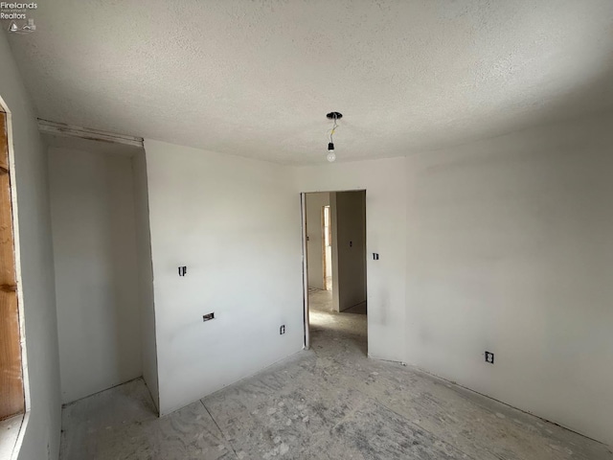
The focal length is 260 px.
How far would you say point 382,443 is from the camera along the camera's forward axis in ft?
6.42

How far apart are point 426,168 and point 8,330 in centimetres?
308

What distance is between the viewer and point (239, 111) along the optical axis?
1.63m

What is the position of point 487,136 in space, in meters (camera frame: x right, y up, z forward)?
(1.55, 0.80, 2.26)

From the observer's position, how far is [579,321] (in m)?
1.94

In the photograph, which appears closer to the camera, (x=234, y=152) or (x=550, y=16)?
(x=550, y=16)

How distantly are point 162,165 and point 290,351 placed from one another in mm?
2531

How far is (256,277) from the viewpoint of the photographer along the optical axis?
9.67 ft

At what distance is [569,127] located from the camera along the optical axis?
76.1 inches

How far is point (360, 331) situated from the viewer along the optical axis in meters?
3.93

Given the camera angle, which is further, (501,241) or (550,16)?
(501,241)

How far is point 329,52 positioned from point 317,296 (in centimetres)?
512

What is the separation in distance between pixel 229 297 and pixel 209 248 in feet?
1.83

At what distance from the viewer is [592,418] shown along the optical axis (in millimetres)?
1918

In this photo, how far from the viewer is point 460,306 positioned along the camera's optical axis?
2562 mm

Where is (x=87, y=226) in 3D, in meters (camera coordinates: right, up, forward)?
(-2.10, 0.03, 2.53)

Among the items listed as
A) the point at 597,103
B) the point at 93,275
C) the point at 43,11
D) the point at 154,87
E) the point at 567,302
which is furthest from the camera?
the point at 93,275

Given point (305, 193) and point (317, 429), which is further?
point (305, 193)

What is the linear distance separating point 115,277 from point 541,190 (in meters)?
3.94

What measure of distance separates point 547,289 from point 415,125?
1665 millimetres

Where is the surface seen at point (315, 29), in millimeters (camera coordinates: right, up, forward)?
(32, 708, 928)

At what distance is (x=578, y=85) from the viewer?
4.58 feet

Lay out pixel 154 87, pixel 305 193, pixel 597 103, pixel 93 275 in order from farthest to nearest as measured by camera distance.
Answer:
pixel 305 193
pixel 93 275
pixel 597 103
pixel 154 87
